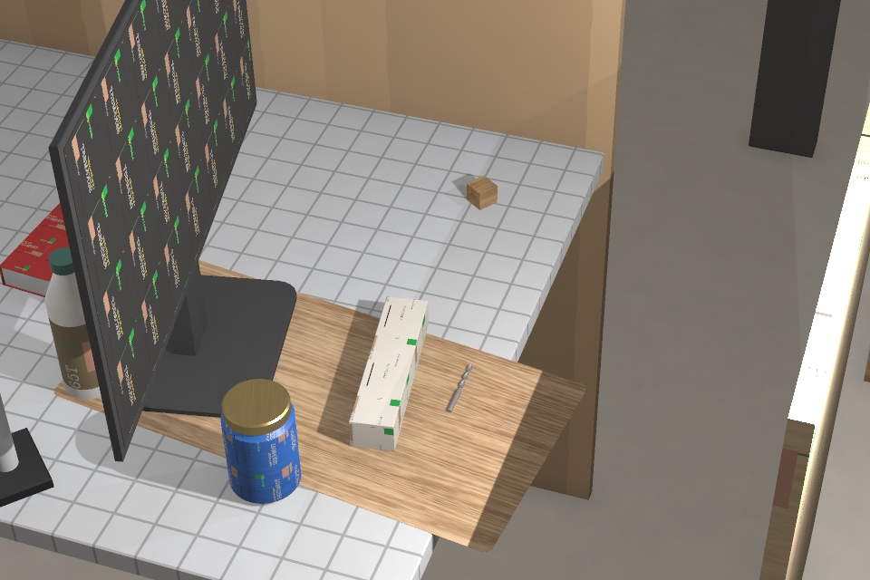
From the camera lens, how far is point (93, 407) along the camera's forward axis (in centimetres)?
177.5

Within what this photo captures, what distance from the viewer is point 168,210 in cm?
162.8

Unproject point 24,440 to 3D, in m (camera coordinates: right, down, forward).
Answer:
(-0.429, 0.158, 1.719)

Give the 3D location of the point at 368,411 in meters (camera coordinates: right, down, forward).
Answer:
(-0.069, 0.127, 1.710)

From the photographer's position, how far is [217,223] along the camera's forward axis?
6.598 feet

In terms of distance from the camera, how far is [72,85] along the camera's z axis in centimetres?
224.2

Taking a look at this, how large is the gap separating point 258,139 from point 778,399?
3.412ft

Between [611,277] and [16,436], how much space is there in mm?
1436

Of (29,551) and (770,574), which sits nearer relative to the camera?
(770,574)

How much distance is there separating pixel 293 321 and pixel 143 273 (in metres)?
0.34

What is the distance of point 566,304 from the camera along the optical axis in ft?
7.53

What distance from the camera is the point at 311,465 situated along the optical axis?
1.71 metres

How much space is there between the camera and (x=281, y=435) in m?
1.61

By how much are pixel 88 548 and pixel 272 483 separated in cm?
19.3

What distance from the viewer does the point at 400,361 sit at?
69.57 inches

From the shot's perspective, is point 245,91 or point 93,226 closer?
point 93,226

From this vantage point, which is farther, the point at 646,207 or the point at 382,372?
the point at 646,207
